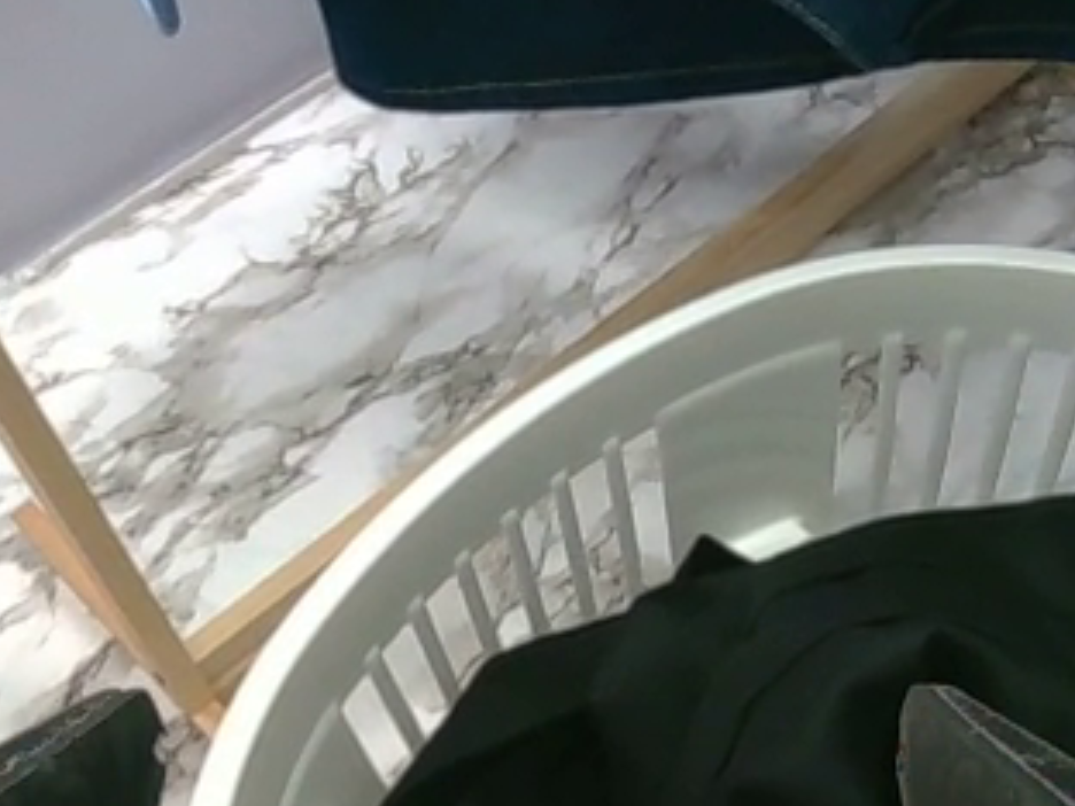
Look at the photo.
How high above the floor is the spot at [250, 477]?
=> It's 0.0 centimeters up.
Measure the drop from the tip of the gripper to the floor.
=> The tips are 34.5 centimeters up.
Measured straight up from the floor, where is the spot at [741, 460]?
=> It's 9.2 centimeters up.
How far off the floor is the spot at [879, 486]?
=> Its height is 6.0 centimeters.
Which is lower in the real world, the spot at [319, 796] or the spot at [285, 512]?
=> The spot at [285, 512] is lower.
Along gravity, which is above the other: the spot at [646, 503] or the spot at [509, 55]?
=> The spot at [509, 55] is higher.
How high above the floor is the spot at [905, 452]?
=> It's 7.6 centimeters up.
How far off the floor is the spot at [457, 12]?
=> Its height is 15.7 centimeters.
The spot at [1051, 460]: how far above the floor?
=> It's 8.5 centimeters up.
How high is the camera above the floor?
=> The camera is at 47.6 centimeters.
